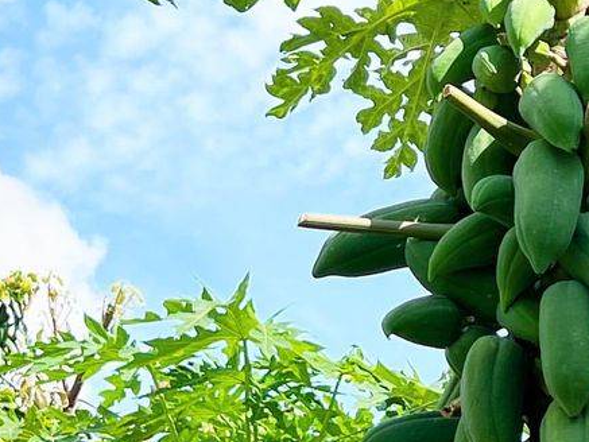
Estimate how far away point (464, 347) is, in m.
1.79
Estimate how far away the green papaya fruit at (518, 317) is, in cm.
165.0
